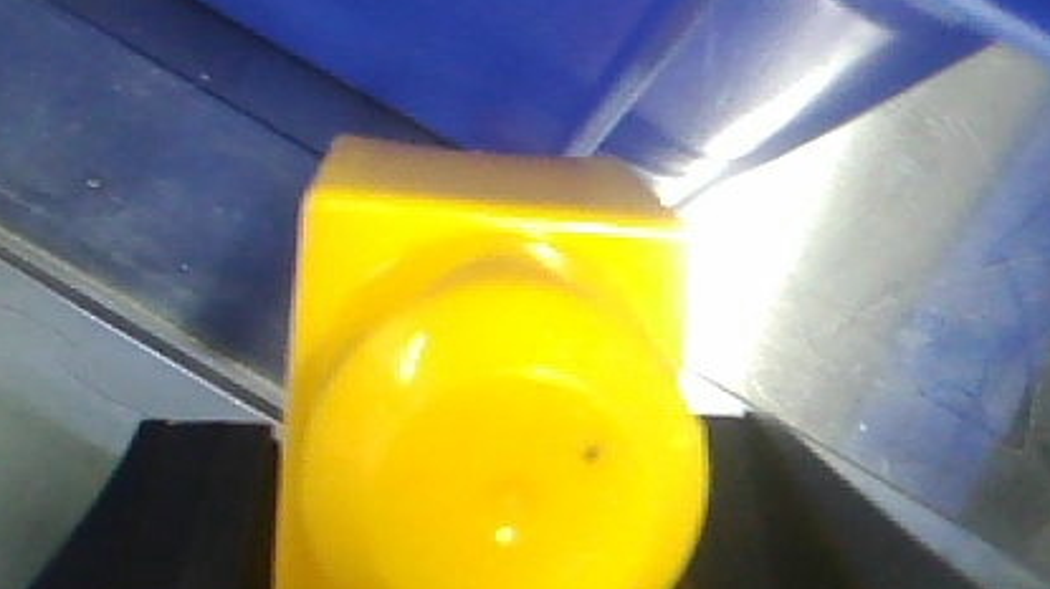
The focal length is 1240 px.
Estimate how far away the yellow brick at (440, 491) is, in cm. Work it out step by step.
Real size ≈ 3.0 cm
Edges: (282, 479), (703, 511)
Size in pixels = sqrt((703 - 282)^2 + (511 - 479)^2) = 422 px
Depth = focal length * real size / size in pixels = 1240 * 3.0 / 422 = 8.8 cm
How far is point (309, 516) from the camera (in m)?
0.083
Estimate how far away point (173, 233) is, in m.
0.207
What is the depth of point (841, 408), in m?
0.231
